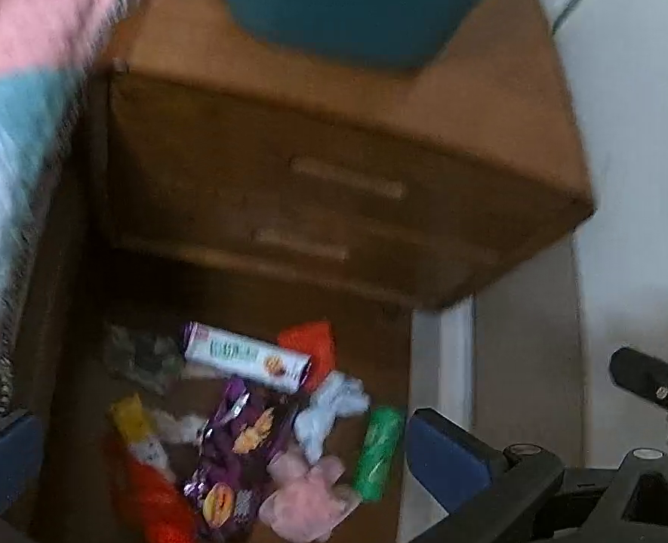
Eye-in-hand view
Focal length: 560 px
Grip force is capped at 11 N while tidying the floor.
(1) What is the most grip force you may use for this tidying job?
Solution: I may use at most 11 N of grip force.
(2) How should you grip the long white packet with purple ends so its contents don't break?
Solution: Gently, around its middle.
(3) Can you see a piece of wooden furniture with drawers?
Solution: Yes, against the wall.
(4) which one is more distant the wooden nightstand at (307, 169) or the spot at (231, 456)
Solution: spot at (231, 456)
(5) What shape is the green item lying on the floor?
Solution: It is shaped like a short cylinder.
